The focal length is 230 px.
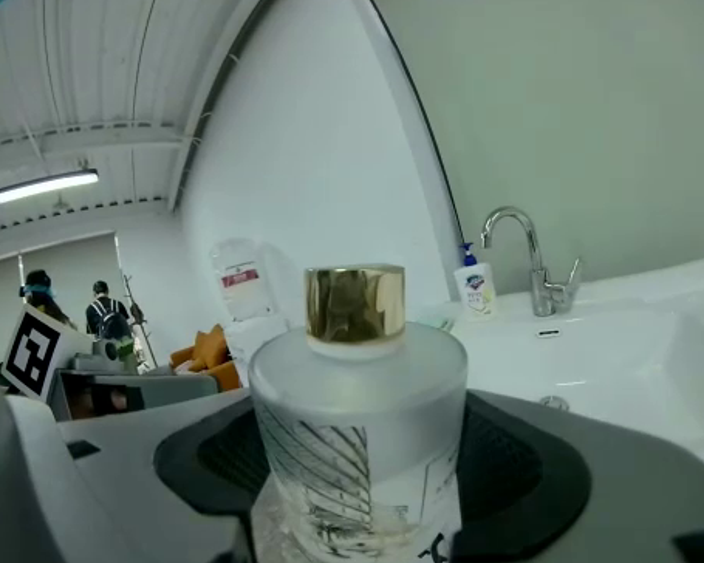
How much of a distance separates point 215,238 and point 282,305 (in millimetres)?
1280

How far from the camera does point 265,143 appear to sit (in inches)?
46.34

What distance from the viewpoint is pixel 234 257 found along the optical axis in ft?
4.131

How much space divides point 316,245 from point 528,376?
35.73 inches

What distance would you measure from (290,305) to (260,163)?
859mm

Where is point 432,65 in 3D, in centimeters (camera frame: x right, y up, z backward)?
(28.9, 79.9, -64.3)

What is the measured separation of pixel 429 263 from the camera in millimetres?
684

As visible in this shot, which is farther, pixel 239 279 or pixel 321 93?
pixel 239 279

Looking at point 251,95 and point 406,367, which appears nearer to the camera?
point 406,367

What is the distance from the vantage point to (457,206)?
734mm

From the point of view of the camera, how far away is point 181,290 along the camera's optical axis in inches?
135.64

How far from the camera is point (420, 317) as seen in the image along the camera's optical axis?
0.688 m

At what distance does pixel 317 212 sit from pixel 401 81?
24.55 inches

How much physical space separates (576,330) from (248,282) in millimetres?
1408

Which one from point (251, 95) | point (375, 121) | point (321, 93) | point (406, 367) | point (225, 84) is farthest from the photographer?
point (225, 84)

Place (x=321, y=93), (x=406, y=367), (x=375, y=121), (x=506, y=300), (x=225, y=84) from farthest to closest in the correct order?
1. (x=225, y=84)
2. (x=321, y=93)
3. (x=375, y=121)
4. (x=506, y=300)
5. (x=406, y=367)

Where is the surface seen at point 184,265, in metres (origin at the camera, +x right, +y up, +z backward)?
(-2.848, 0.261, -3.530)

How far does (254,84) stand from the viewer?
1.165m

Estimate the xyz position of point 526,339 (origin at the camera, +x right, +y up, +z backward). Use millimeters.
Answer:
(384, -131, -433)

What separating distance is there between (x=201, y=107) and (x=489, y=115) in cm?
238.6

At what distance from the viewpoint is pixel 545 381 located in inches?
15.51

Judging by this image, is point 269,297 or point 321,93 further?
point 269,297

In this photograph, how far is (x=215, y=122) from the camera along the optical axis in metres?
1.710
